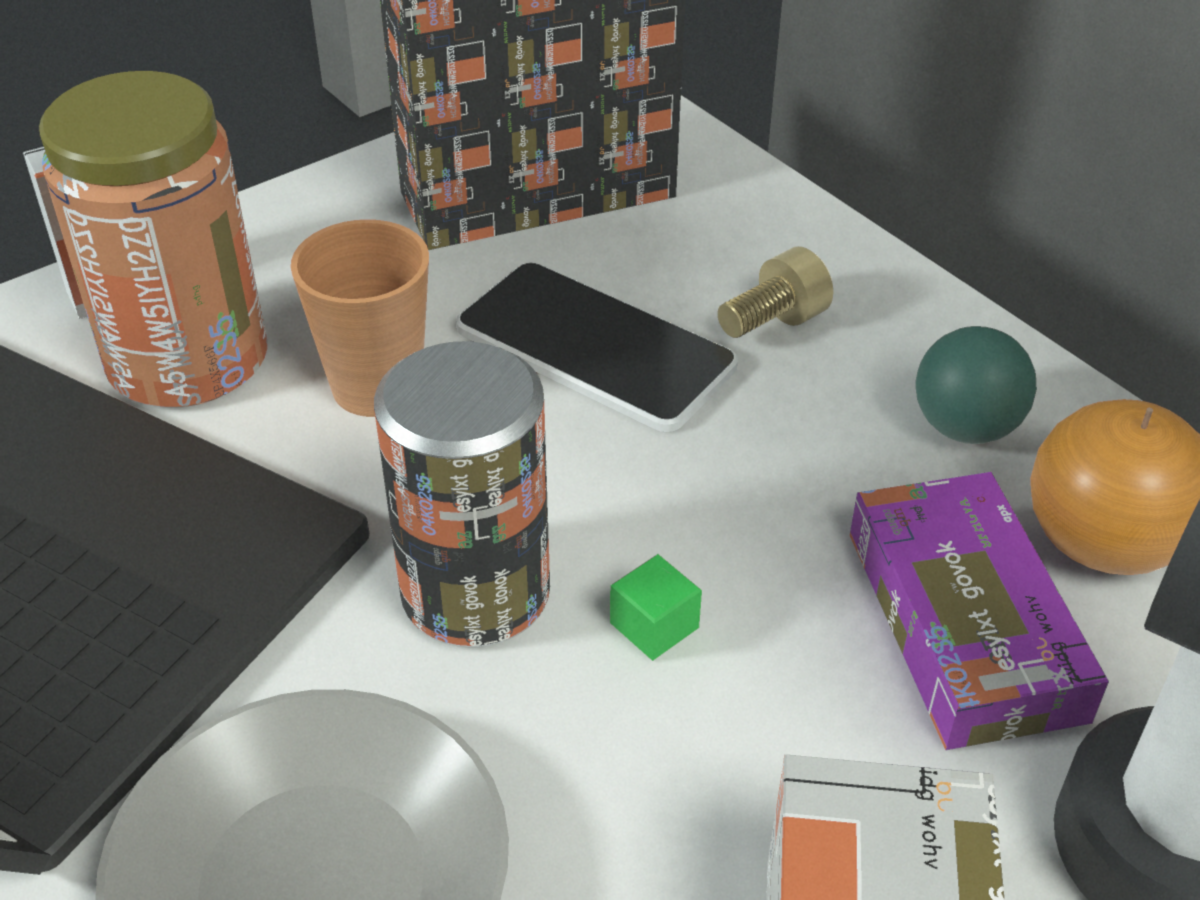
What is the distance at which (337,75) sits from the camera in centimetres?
244.9

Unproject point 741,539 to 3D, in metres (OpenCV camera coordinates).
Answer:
(0.065, 0.041, 0.688)

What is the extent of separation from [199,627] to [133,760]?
0.221ft

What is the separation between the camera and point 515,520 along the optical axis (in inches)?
23.36

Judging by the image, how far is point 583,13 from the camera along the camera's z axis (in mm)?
777

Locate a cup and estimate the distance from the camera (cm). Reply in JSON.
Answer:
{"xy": [364, 324], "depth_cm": 69.4}

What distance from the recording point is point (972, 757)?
0.60 metres

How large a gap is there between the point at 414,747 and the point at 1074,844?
252 millimetres

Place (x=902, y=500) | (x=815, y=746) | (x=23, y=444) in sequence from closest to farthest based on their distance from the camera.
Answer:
(x=815, y=746)
(x=902, y=500)
(x=23, y=444)

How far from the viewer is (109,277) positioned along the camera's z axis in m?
0.69

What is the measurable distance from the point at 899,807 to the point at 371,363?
34.0 centimetres

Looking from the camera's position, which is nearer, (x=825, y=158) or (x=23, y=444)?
(x=23, y=444)

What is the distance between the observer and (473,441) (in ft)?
1.83

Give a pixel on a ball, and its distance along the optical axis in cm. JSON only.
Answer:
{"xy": [976, 384], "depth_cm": 69.4}

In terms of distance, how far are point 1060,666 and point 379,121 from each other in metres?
2.02

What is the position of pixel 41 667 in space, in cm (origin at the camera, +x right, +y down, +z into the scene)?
(-23.1, 9.0, 61.8)

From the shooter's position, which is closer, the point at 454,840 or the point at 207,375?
the point at 454,840

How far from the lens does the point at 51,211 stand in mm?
752

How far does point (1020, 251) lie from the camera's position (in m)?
1.02
